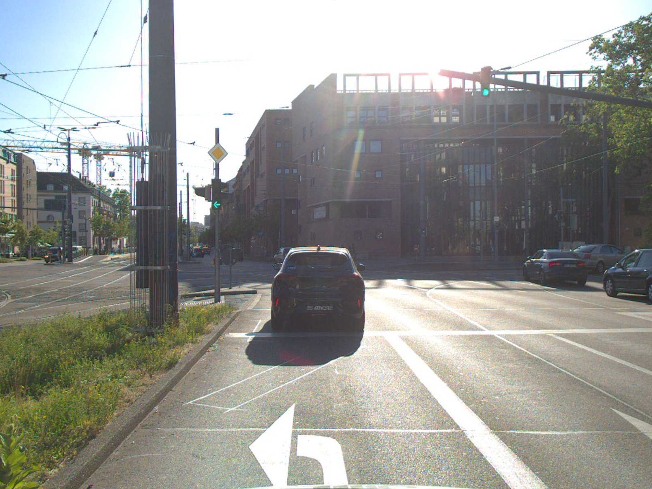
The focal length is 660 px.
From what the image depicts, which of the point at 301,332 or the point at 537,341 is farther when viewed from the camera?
the point at 301,332

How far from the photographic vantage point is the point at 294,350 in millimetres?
9624

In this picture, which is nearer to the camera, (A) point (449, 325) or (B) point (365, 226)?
(A) point (449, 325)

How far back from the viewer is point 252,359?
8833mm

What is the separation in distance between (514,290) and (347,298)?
13.1 metres

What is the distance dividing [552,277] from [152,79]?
19827mm

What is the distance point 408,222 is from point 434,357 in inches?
2602

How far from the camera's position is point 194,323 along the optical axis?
11.3 meters

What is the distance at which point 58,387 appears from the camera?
6814mm

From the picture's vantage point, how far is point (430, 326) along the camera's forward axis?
1244 centimetres

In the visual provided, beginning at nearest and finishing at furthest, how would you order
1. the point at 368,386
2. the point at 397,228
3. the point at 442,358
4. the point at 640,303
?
1. the point at 368,386
2. the point at 442,358
3. the point at 640,303
4. the point at 397,228

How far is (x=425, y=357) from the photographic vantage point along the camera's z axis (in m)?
9.11

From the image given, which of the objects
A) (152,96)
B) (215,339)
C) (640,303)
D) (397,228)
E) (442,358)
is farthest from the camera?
(397,228)

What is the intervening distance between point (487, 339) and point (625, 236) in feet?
231

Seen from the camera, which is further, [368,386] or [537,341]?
[537,341]

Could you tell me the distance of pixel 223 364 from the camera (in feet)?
27.8

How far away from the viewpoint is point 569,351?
9469mm

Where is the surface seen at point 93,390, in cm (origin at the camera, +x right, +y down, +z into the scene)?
(-233, 140, 664)

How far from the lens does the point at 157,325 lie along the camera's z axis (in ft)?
34.7

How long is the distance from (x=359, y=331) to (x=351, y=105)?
214ft

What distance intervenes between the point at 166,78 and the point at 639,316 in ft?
35.8

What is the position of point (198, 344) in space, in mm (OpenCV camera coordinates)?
(-1814, 1365, 9403)

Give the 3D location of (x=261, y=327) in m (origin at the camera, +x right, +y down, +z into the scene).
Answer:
(-1.16, 1.43, 11.90)
